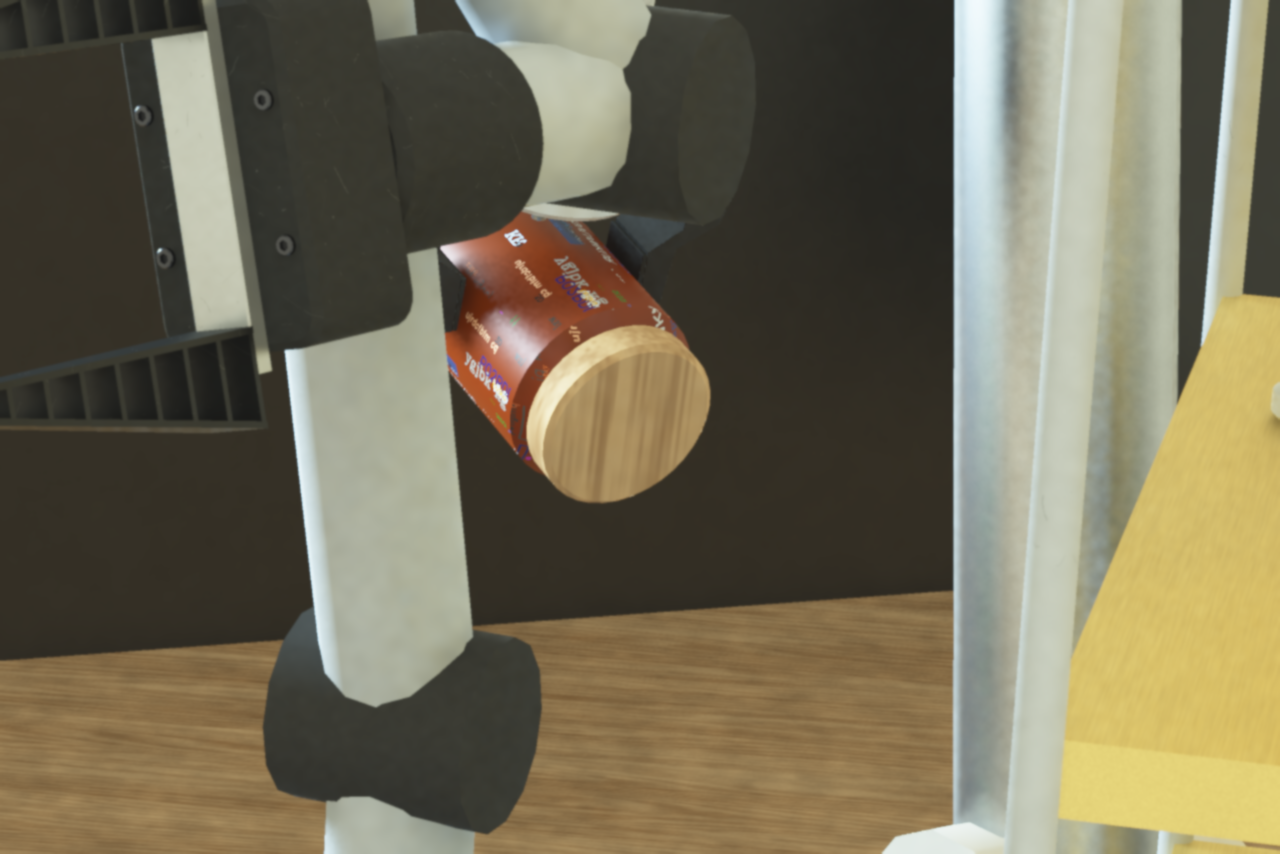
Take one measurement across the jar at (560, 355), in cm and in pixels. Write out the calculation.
Actual size: about 6.6 cm
Opposite edges: (487, 417), (642, 287)
Size in pixels = sqrt((642 - 487)^2 + (417 - 287)^2) = 202 px
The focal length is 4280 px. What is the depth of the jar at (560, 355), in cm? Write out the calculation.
Distance from the camera = focal length * actual size / size in pixels = 4280 * 6.6 / 202 = 139.8 cm
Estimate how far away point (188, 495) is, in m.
4.552
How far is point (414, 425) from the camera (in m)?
1.139
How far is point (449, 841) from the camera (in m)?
1.200
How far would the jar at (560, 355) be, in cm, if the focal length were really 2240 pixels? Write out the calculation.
Distance from the camera = focal length * actual size / size in pixels = 2240 * 6.6 / 202 = 73.2 cm
